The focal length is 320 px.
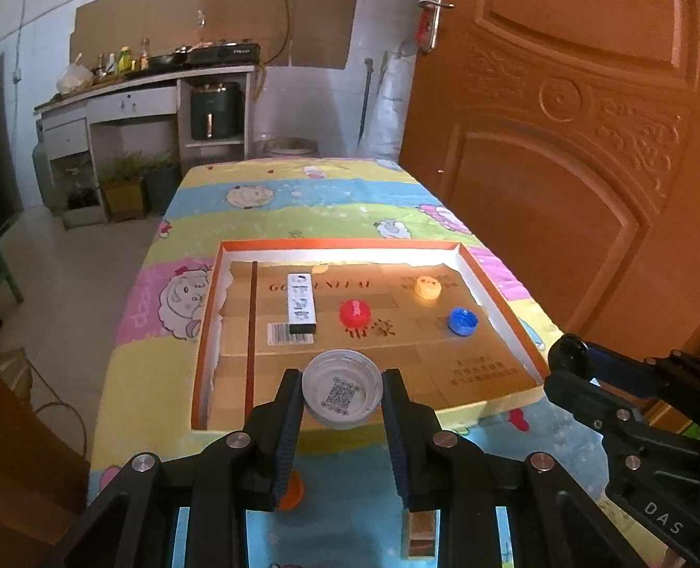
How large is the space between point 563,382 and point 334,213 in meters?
0.421

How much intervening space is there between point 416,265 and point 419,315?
0.313 feet

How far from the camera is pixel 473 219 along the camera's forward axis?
0.721m

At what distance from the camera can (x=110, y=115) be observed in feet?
3.415

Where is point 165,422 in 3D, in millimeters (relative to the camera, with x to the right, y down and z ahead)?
(-142, 106, 203)

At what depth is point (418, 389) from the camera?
25.0cm

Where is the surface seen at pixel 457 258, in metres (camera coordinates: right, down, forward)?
(0.141, -0.034, 0.409)

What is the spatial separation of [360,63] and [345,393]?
80.58 inches

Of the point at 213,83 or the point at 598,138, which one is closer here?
the point at 598,138

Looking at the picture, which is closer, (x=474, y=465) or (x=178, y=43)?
(x=474, y=465)

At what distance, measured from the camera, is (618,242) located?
42.4 centimetres

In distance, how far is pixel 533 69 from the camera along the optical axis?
451mm

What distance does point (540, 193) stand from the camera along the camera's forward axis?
1.798ft

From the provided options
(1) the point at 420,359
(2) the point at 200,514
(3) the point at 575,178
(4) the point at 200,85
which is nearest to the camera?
(2) the point at 200,514

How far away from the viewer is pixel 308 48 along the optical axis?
149.8 cm

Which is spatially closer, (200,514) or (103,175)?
(200,514)

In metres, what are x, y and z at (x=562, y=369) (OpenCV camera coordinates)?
(0.110, 0.043, 0.136)

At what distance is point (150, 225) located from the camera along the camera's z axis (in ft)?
4.651

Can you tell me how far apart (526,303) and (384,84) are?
1301mm

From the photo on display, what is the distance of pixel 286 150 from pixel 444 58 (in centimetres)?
104.9

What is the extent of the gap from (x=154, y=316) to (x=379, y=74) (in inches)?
77.29

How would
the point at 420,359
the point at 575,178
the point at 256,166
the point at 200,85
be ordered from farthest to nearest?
the point at 200,85
the point at 256,166
the point at 575,178
the point at 420,359

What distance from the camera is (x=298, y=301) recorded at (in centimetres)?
31.0
